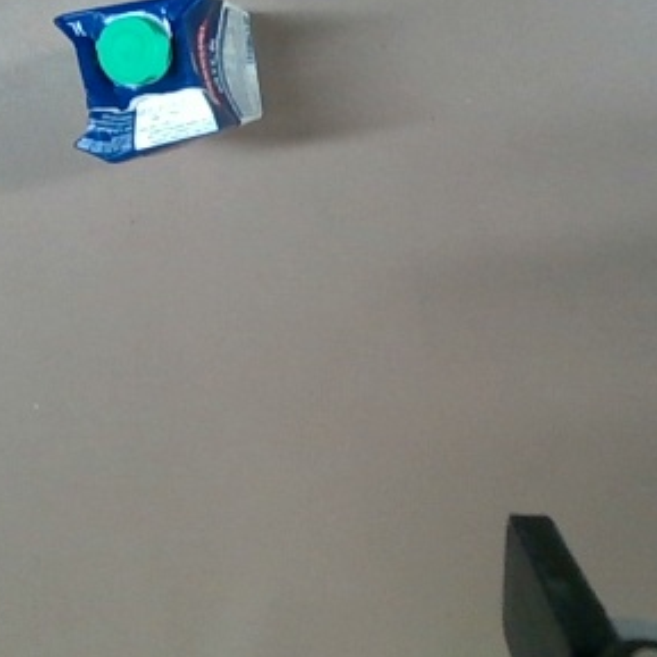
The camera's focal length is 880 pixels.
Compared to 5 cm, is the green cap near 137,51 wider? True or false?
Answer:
False.
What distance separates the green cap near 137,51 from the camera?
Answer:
Around 39.0 cm.
